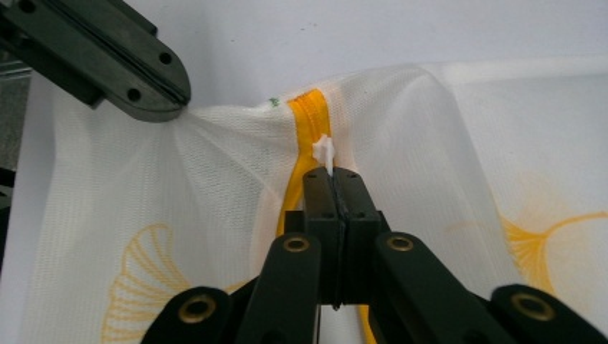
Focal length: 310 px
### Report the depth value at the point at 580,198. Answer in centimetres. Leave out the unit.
13.1

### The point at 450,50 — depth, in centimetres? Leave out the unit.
16.5

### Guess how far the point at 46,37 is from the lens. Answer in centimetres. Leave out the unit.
7.1

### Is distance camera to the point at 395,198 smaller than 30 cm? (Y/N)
Y

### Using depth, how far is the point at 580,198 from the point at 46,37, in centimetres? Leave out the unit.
19.0

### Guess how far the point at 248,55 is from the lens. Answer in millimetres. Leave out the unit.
166

